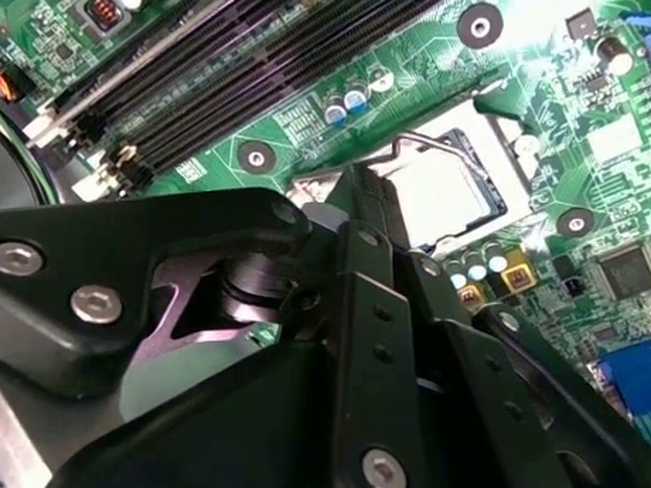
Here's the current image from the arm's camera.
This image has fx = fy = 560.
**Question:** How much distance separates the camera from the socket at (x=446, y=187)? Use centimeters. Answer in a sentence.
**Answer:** Relative to the camera, the socket at (x=446, y=187) sits at a depth of 17.4 centimeters.

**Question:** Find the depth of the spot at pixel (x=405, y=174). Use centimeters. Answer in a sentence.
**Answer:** From the viewpoint of this photo, the spot at pixel (x=405, y=174) is 17.2 centimeters away.

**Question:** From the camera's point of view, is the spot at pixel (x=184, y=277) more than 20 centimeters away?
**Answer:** Nope.

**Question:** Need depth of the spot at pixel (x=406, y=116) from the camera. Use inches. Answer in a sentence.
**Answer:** The distance from the camera to the spot at pixel (x=406, y=116) is 6.5 inches.

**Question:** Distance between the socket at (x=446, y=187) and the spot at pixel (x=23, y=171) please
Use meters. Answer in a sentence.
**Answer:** In the real scene, the socket at (x=446, y=187) and the spot at pixel (x=23, y=171) are separated by 0.134 meters, point to point.

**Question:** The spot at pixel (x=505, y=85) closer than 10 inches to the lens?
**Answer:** Yep.

